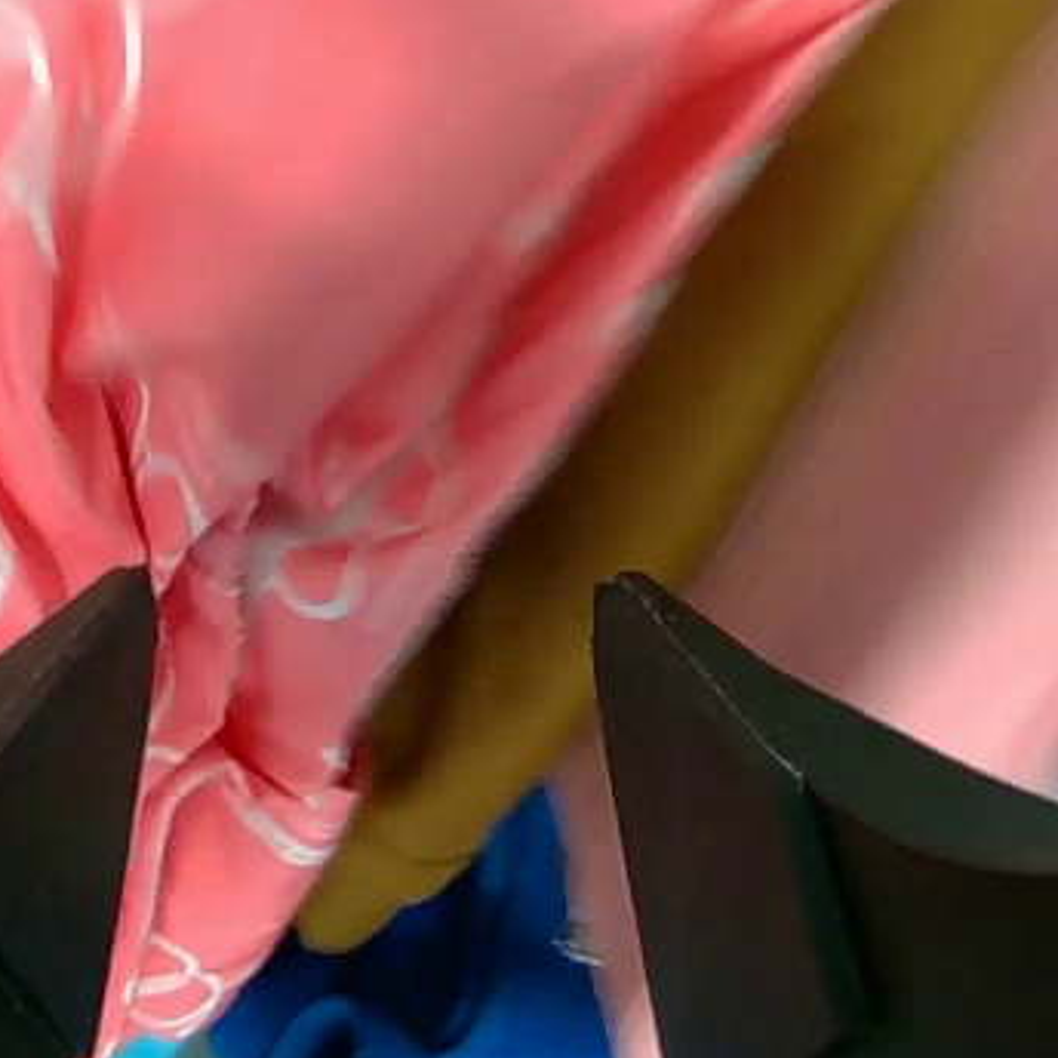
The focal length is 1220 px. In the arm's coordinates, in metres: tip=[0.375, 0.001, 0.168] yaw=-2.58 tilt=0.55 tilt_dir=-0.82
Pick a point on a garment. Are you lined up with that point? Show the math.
Garment: pixel (456, 1031)
Spot straight below the gripper: (397, 499)
Error right in the picture ≈ 0.008 m
Error up in the picture ≈ -0.151 m
Picture right, in the arm's axes = (cos(yaw), sin(yaw)) = (cos(-2.58), sin(-2.58)) = (-0.846, -0.533)
Picture up, in the arm's axes = (-sin(yaw), cos(yaw)) = (0.533, -0.846)
Move = error right * picture right + error up * picture up = 0.008 * (-0.846, -0.533) + (-0.151) * (0.533, -0.846) = (-0.087, 0.123) m
New position = tip + move = (0.375, 0.001) + (-0.087, 0.123) = (0.288, 0.124) m
Length of the move = sqrt((-0.087)^2 + 0.123^2) = 0.151 m
Lined up (within 0.02 m)? 0.151 >= 0.02, so no
